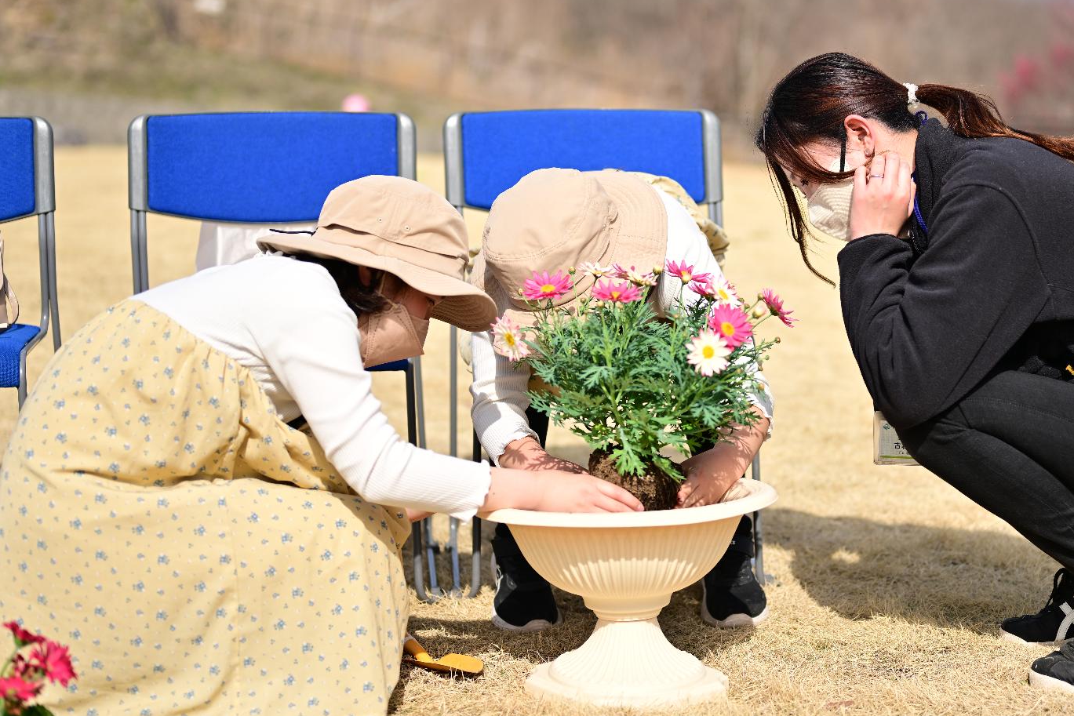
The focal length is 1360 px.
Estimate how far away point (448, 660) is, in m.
2.62
